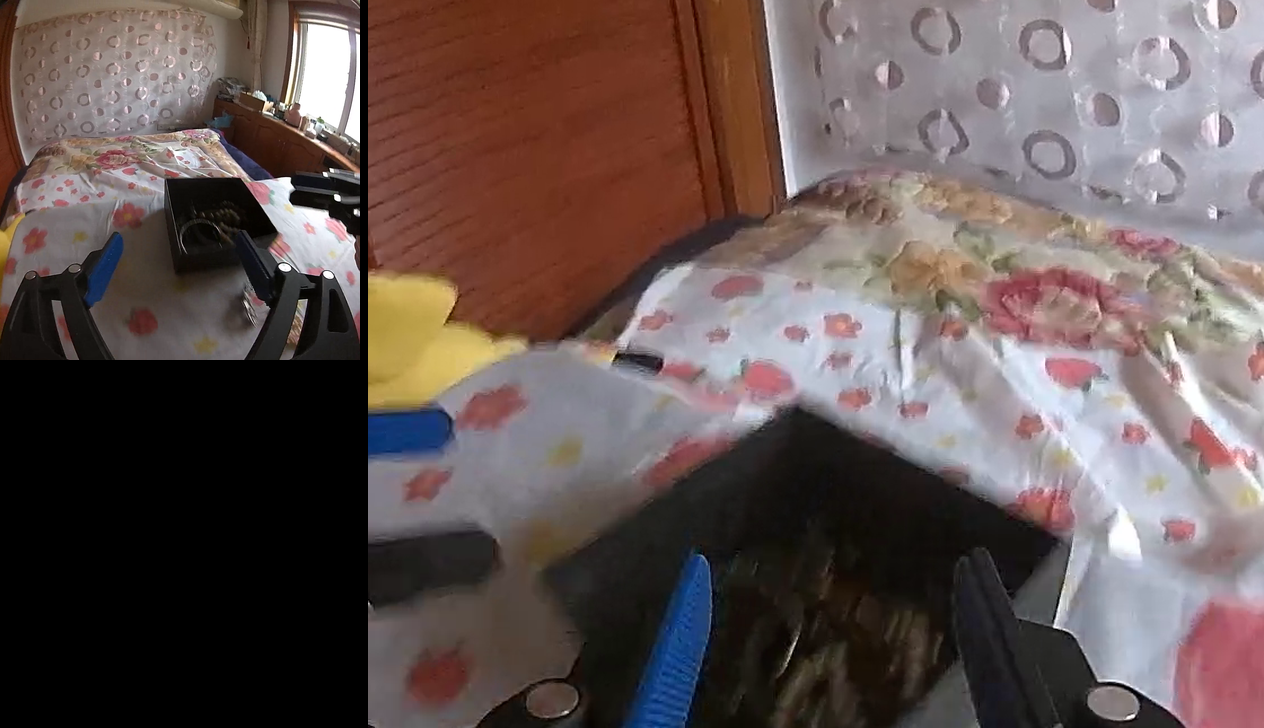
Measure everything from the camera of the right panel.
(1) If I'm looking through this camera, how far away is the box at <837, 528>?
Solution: Around 0.270 meters.
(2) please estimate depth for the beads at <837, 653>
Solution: Around 0.221 meters.
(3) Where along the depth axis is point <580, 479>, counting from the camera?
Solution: Around 0.342 meters.
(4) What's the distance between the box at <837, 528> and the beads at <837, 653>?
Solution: Around 0.059 meters.
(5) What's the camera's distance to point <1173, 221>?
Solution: Around 1.733 meters.
